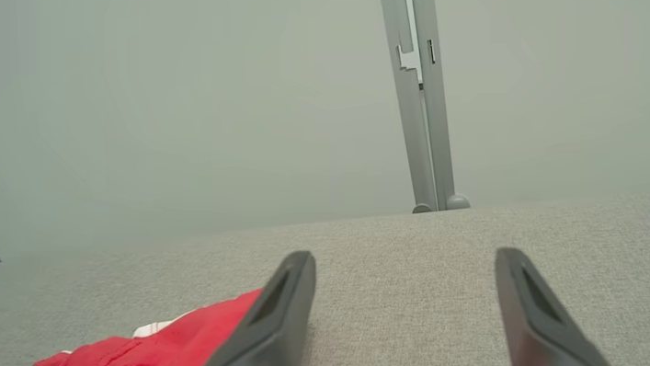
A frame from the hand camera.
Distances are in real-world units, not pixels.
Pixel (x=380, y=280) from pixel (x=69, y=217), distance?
86.1 centimetres
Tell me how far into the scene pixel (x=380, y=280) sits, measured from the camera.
35.4 centimetres
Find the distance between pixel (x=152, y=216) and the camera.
94.8 centimetres
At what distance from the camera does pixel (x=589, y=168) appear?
69.8 centimetres
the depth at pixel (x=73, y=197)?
97.8 centimetres
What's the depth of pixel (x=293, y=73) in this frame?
76.2 centimetres
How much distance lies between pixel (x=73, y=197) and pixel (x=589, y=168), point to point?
97.7 centimetres
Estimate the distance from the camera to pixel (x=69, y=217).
100.2 centimetres
